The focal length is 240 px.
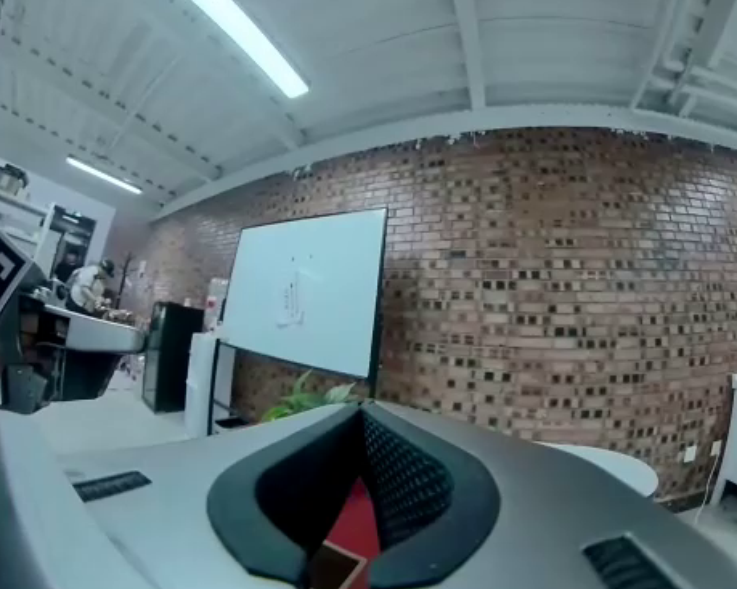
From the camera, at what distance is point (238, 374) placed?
2.24 metres

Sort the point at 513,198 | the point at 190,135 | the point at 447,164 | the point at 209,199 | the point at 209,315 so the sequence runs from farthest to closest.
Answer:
the point at 209,199 > the point at 190,135 > the point at 209,315 > the point at 447,164 > the point at 513,198

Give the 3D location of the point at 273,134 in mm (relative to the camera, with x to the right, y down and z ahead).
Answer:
(-1088, -1842, 2323)

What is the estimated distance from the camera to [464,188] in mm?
1684

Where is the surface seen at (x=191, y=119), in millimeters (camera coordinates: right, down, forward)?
(-2276, -2227, 2211)

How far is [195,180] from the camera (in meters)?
3.54

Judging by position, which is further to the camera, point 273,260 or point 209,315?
point 209,315

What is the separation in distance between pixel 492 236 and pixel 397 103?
5.741 ft

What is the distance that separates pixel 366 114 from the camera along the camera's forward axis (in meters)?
2.25

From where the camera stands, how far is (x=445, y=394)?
4.947 ft

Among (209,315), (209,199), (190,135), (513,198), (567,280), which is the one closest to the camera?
(567,280)

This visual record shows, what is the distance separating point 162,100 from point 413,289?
3634 millimetres

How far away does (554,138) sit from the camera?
57.31 inches

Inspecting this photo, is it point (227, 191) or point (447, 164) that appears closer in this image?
point (447, 164)

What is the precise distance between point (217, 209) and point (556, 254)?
3.92m

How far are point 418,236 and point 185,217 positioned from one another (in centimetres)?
404.7

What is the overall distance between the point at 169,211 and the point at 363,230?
4.84m

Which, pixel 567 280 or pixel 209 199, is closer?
pixel 567 280

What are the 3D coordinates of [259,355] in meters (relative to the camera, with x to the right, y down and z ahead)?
(-0.807, 0.463, 1.686)

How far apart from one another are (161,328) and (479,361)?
3108 millimetres

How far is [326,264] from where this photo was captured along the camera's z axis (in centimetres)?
159.3

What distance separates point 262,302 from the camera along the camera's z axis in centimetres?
175.9

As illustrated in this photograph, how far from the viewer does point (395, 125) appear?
205.2 cm
